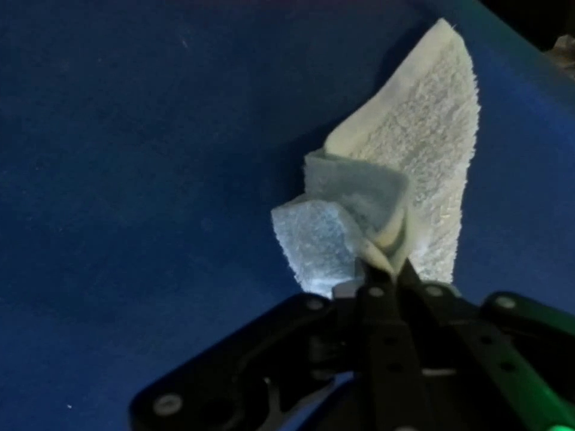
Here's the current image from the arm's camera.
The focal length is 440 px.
Question: Give the 3D distance separating the ironing board near 95,239 and the part-lifted cloth near 424,149.
Answer: 16.7 cm

Question: Estimate how far from the lens the point at 172,346 is.
Answer: 22.4 cm

Question: Estimate the distance from the camera to the ironing board near 95,239.
Answer: 21.0 cm

Question: How far is the part-lifted cloth near 424,149 from me, looking through this camera?
Answer: 22.1 cm

Question: Do you think the point at 162,137 or the point at 570,129 is closer to the camera?
Answer: the point at 162,137

